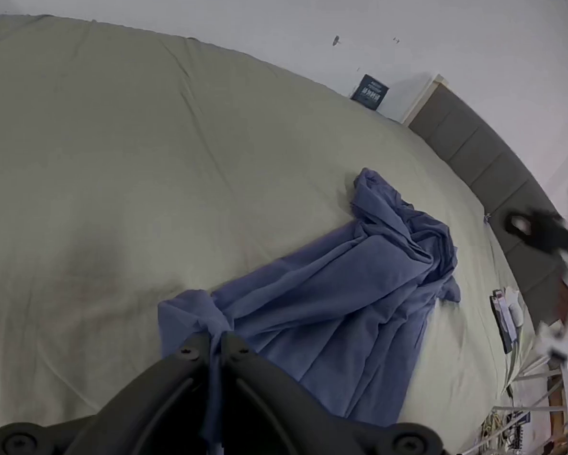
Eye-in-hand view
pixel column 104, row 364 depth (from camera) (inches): 6
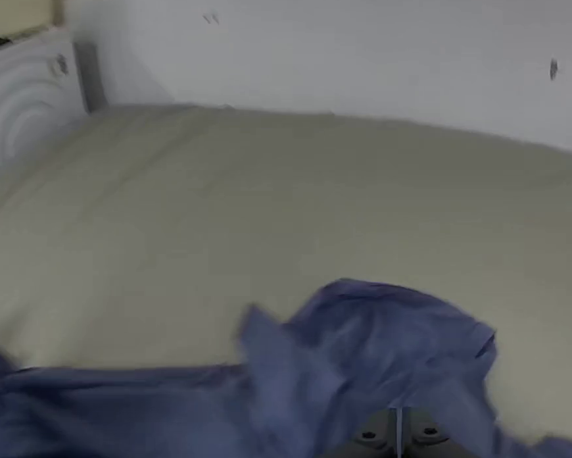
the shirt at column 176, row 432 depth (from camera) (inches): 11
